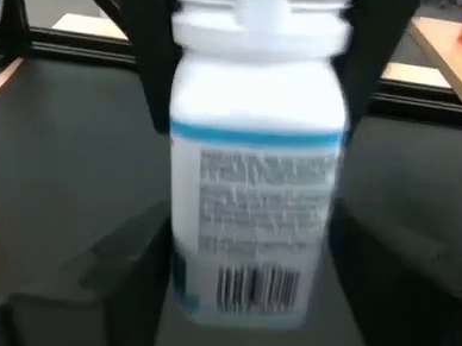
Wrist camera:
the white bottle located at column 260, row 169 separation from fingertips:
3.4 cm.
